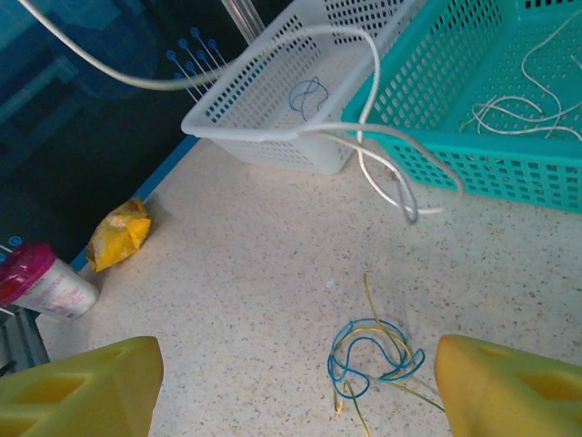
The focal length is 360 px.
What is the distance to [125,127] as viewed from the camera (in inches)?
27.07

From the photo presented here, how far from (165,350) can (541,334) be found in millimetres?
359

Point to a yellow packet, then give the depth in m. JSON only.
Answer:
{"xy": [121, 235], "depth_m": 0.538}

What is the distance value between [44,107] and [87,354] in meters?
0.670

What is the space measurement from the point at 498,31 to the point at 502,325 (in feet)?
1.204

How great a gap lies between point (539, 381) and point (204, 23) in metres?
0.835

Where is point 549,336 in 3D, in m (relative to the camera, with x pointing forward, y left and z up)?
(0.238, -0.174, -0.077)

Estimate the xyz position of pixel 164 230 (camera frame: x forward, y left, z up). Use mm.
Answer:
(560, 202, -14)

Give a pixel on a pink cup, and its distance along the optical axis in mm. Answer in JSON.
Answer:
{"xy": [41, 283], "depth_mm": 466}

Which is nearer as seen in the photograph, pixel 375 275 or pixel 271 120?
pixel 375 275

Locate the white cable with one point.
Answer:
(382, 155)

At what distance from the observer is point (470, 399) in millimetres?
77

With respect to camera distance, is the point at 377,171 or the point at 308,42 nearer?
the point at 377,171

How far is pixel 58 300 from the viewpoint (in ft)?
1.619

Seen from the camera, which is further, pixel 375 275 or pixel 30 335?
pixel 30 335

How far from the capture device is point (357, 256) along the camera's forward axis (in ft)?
1.158

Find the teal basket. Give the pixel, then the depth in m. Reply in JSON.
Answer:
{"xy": [509, 167], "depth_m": 0.253}

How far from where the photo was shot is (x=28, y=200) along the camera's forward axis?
2.005ft

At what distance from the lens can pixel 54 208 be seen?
0.639 metres

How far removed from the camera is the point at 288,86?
0.601 metres

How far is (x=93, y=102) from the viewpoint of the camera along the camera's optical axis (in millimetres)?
639
